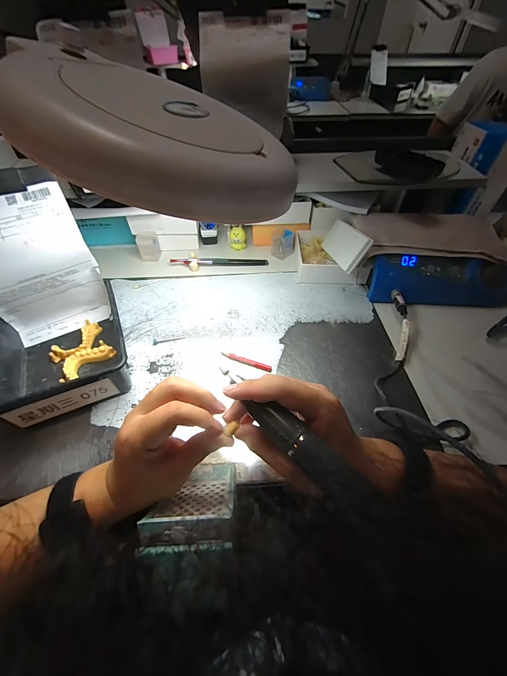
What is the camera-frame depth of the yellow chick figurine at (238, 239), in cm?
58.0
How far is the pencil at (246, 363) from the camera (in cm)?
40.0
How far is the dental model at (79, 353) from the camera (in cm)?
40.7
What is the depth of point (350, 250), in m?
0.485
